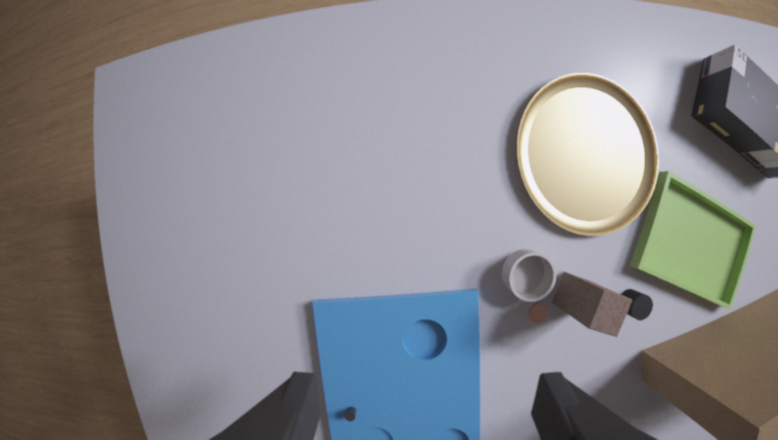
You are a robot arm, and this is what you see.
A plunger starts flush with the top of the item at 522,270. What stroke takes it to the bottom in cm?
2.5
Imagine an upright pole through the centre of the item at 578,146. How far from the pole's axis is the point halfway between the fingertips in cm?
20.8
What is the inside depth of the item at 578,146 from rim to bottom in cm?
0.9
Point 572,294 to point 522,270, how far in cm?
5.5
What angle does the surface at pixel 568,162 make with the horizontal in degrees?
0
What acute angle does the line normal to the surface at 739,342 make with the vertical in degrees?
90
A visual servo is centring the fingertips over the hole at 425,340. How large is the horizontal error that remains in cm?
6.6
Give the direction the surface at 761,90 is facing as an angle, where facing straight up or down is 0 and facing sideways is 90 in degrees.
0
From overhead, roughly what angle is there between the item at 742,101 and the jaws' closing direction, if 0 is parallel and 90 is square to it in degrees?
23
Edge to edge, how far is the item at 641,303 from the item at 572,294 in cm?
4.3
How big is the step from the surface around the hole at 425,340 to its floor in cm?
1.1
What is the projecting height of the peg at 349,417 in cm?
1.3
